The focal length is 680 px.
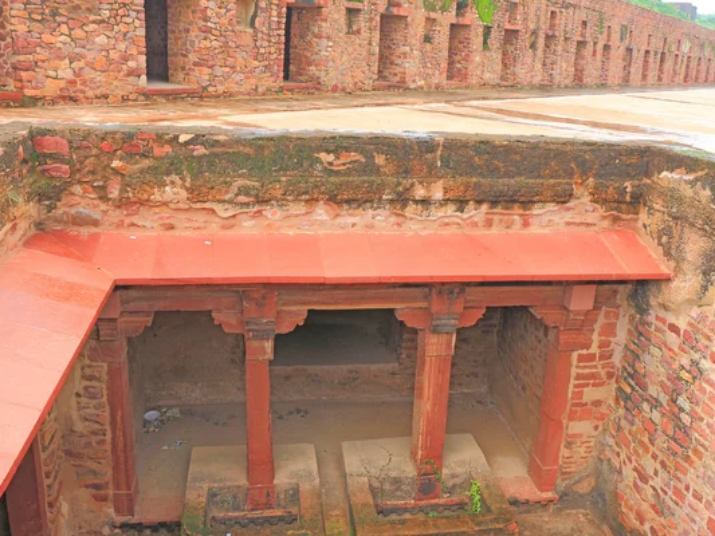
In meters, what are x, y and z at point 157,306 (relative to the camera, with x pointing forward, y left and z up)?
(4.86, 1.41, -0.27)

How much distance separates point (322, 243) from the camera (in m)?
4.79

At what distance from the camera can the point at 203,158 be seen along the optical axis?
4.66 metres

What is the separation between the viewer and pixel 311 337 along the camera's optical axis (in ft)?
26.6

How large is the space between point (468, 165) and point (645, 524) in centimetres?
307

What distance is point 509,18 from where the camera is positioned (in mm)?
14440

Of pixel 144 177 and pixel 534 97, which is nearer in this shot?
pixel 144 177

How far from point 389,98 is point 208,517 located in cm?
678

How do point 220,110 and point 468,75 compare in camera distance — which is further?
point 468,75

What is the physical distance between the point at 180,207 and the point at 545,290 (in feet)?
9.14

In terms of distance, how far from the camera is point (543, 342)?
6273mm

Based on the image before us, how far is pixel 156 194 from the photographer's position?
184 inches

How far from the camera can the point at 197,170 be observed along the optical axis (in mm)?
4679

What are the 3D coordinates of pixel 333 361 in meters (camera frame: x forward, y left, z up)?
(7.67, 0.27, -1.04)

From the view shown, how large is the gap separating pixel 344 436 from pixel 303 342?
1.49 m

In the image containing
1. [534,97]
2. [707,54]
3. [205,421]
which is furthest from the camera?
[707,54]

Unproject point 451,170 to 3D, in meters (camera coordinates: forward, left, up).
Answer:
(4.97, -0.68, 0.71)

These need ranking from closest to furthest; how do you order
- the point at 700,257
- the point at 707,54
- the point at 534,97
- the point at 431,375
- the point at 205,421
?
1. the point at 700,257
2. the point at 431,375
3. the point at 205,421
4. the point at 534,97
5. the point at 707,54

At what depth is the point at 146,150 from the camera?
461 centimetres

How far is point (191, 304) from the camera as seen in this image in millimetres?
4895

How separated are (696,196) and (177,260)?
11.4ft

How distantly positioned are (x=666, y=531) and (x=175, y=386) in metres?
4.96

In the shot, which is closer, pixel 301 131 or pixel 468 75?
pixel 301 131
